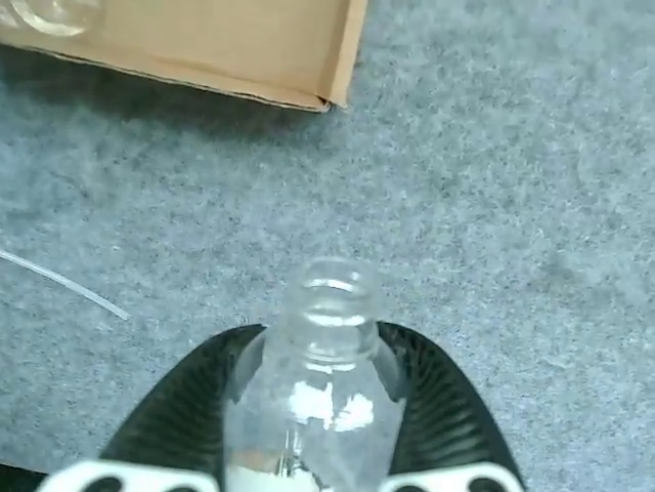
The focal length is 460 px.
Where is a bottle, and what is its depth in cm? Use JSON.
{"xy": [53, 17], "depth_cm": 18.3}
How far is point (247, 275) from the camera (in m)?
0.222
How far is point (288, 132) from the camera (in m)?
0.200
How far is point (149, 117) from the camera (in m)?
0.198
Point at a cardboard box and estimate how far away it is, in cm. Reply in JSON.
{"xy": [276, 51], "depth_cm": 18.6}
